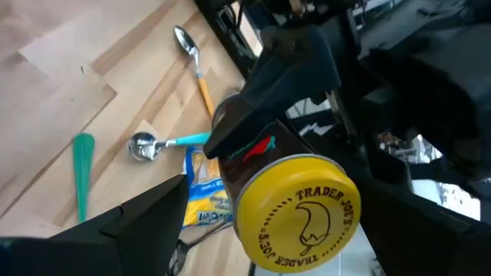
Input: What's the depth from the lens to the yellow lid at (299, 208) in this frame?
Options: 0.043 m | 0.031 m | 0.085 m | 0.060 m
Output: 0.085 m
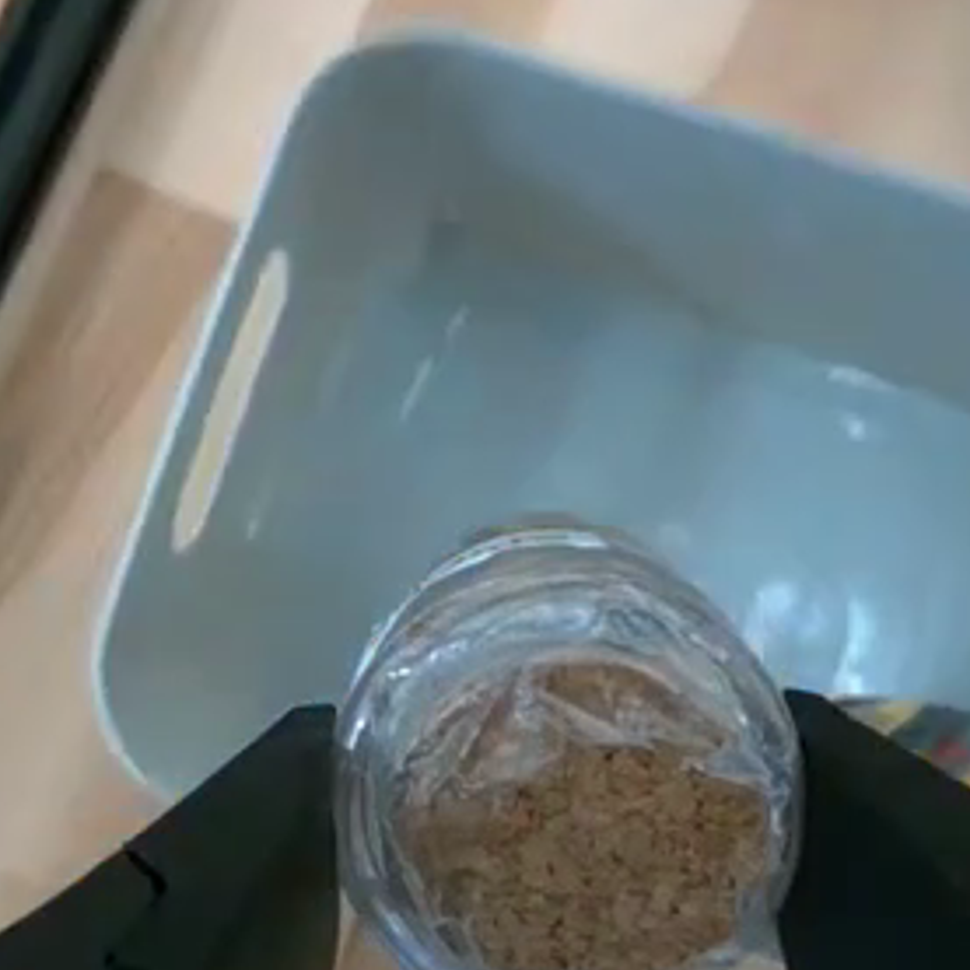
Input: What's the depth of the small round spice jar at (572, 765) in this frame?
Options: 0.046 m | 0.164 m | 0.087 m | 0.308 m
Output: 0.087 m
